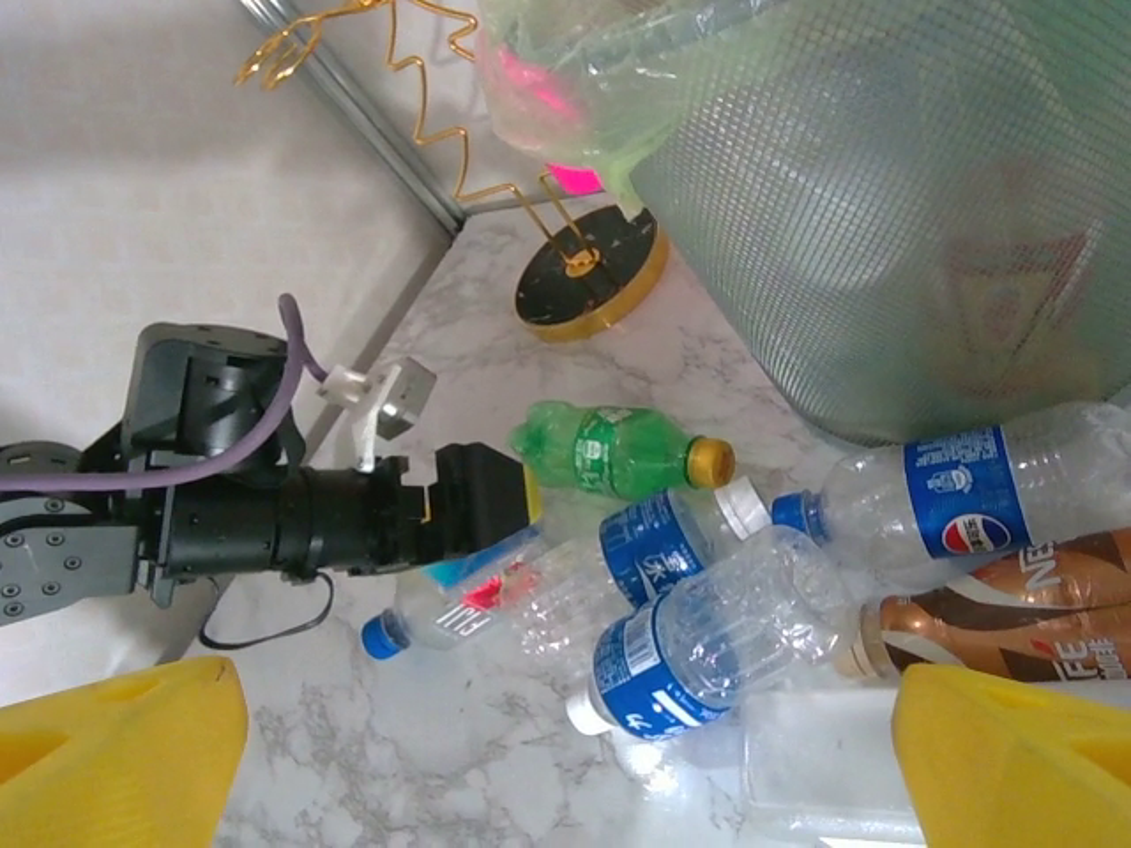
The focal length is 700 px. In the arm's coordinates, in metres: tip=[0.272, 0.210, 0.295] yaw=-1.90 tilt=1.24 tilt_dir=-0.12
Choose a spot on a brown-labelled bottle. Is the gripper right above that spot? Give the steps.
Brown-labelled bottle: at (1008, 626)
Where the gripper would land: below the image
Offset right in the image ≈ 0.063 m
Offset up in the image ≈ 0.091 m
Image right, in the arm's axes = (cos(yaw), sin(yaw)) = (cos(-1.90), sin(-1.90)) = (-0.323, -0.946)
Image up, in the arm's axes = (-sin(yaw), cos(yaw)) = (0.946, -0.323)
Move = offset right * image right + offset up * image up = 0.063 * (-0.323, -0.946) + 0.091 * (0.946, -0.323) = (0.066, -0.089) m
New position = tip + move = (0.272, 0.210) + (0.066, -0.089) = (0.338, 0.121) m
Length of the move = sqrt(0.066^2 + (-0.089)^2) = 0.111 m
Lined up (within 0.02 m)? 0.111 >= 0.02, so no
